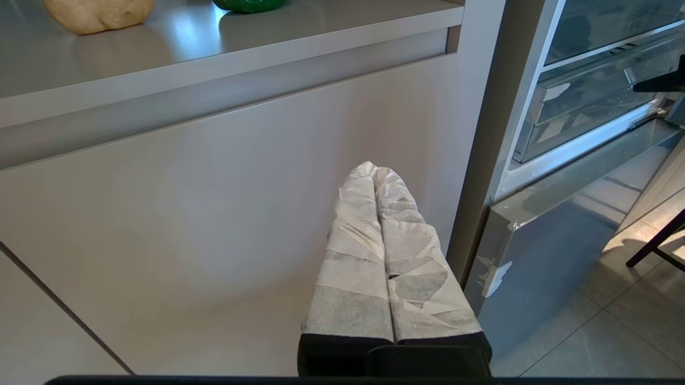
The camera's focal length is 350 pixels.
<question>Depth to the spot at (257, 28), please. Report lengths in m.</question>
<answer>About 0.316 m.</answer>
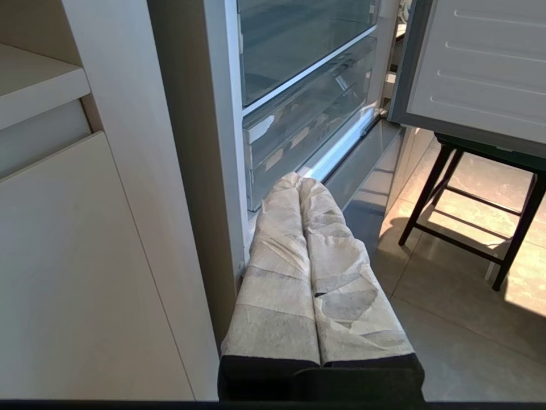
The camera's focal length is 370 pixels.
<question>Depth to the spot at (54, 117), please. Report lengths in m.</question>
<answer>About 0.253 m.</answer>
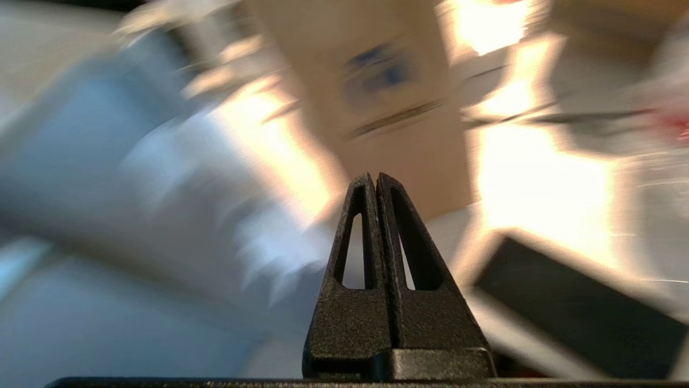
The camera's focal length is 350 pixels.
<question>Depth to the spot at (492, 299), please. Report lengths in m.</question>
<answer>About 0.321 m.</answer>
